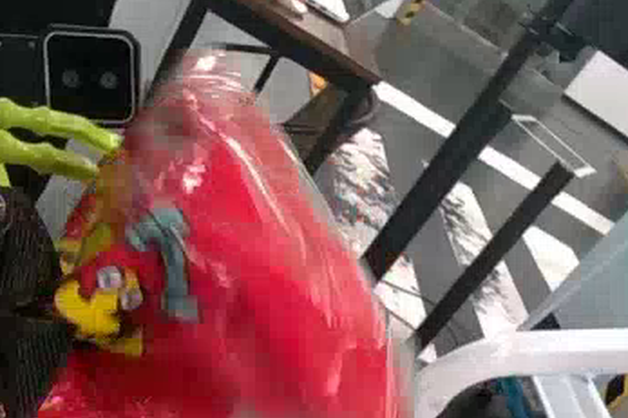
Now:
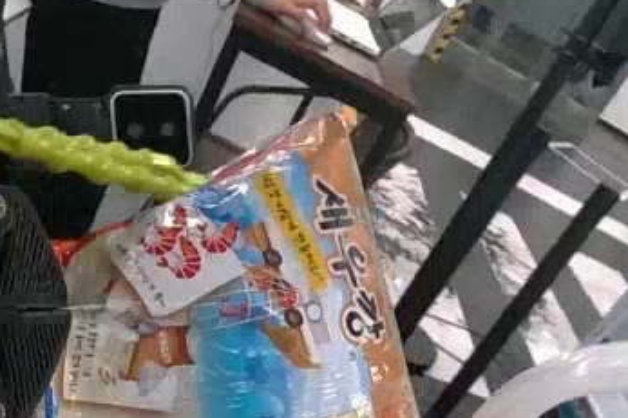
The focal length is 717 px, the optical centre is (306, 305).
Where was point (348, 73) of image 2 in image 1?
[314, 40]
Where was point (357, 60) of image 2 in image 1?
[324, 27]
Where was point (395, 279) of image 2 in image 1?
[353, 244]
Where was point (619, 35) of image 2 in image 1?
[584, 18]
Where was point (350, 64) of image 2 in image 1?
[317, 31]
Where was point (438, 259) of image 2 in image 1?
[395, 228]
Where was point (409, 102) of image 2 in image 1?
[374, 73]
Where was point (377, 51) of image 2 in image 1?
[345, 18]
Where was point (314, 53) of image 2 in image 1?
[282, 18]
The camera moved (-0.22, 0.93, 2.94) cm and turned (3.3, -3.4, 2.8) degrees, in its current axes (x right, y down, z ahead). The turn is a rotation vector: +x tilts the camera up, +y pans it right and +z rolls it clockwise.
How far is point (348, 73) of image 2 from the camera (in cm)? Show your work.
Same point in image 1: (314, 40)
Lens distortion: small
With the camera's turn undone = (314, 40) rotated by (-3.3, 3.4, -2.8) degrees = (344, 84)
Shift in y = 84 - 73 = 11 px
Pixels from centre = 84 - 305 = -221 px
Depth = (focal length * move down - pixels from centre * move ahead) / shift = (717 * 0.93 - (-221) * 2.94) / 11 = (666.81 - (-649.74)) / 11 = 1316.55 / 11 = 119.7 cm
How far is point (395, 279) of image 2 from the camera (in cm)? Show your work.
Same point in image 1: (353, 244)
Lens distortion: small
With the camera's turn undone = (353, 244) rotated by (-3.3, 3.4, -2.8) degrees = (394, 282)
Shift in y = 282 - 279 = 3 px, too small to triangulate
Depth by eye ~ 303.9 cm
